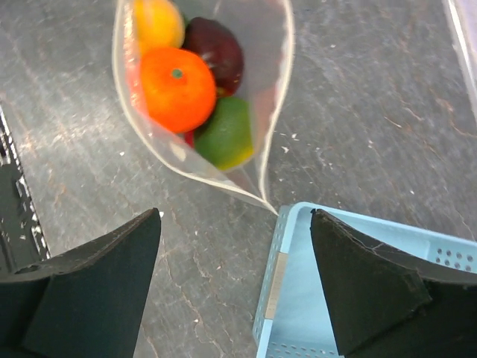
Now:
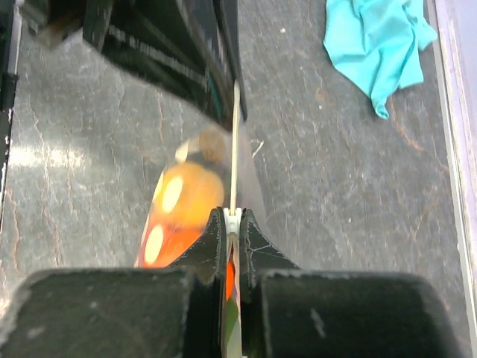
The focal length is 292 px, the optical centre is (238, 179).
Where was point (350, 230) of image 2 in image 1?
[336, 55]
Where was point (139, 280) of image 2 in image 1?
on the gripper
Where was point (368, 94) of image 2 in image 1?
out of view
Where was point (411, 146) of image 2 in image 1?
out of view
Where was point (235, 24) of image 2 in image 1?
moved
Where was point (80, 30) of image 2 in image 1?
moved
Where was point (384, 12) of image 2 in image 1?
out of view
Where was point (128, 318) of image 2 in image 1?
on the gripper
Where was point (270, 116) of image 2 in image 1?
out of view
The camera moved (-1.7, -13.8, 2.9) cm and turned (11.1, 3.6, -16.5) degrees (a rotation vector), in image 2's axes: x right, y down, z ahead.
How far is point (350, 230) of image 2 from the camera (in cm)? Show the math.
Same point in image 1: (336, 55)
Lens distortion: small
Corrected for the turn = (336, 55) rotated by (-11.1, -3.6, 16.5) degrees = (333, 146)
Shift in y = 146 − 230 = -84 px
Pixels from centre = 146 − 179 = -33 px
Depth = (focal length × move down − pixels from centre × move ahead) / shift = (292 × (-13.8) − (-33) × 2.9) / (-84) = (-4029.6 − (-95.7)) / (-84) = -3933.9 / (-84) = 46.8 cm
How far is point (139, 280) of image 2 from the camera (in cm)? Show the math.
Same point in image 1: it moves with the camera, so can't triangulate
Depth by eye ≈ 3.4 cm
